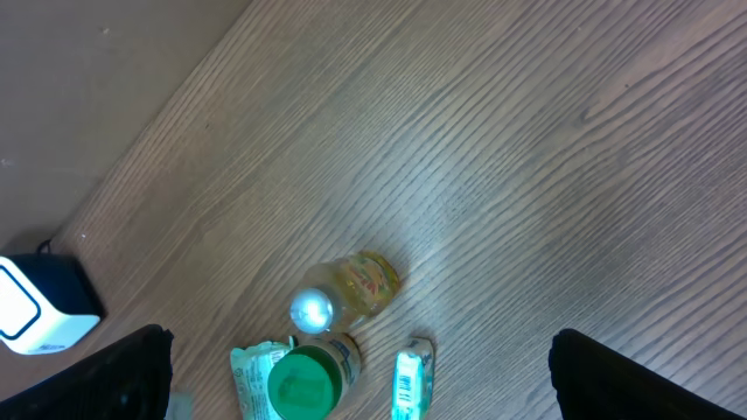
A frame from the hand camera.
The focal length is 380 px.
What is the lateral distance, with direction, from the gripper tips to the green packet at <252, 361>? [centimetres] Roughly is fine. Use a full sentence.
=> The left/right displacement of the green packet at <252, 361> relative to the tool tip is 14 cm left.
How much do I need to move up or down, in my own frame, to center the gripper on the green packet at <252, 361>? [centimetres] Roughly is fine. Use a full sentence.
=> The TCP, moving up or down in the tool frame to center on the green packet at <252, 361>, needs to go 27 cm down.
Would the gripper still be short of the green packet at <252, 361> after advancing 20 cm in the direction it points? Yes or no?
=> yes
